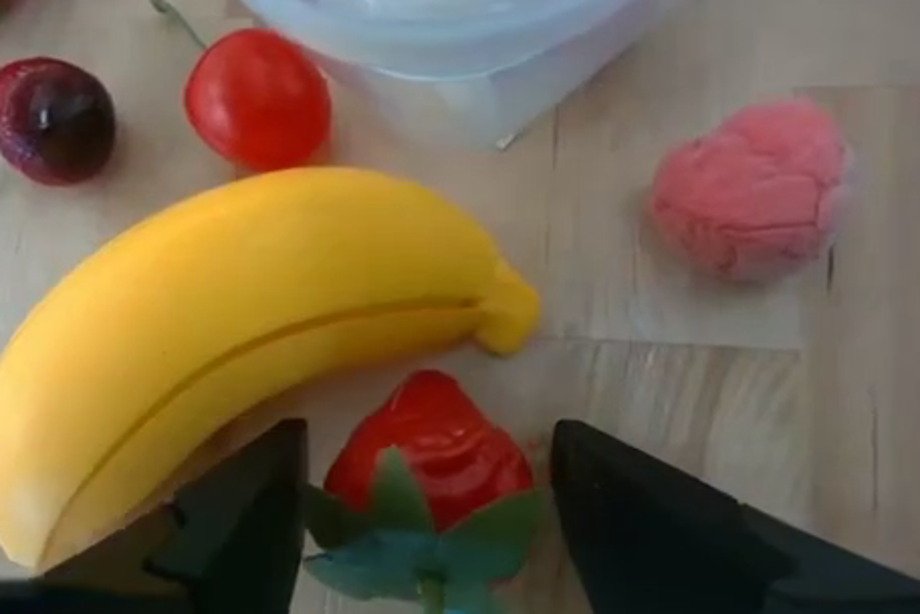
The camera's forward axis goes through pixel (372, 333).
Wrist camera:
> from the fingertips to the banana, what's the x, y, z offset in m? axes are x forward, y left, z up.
(-0.017, 0.030, 0.018)
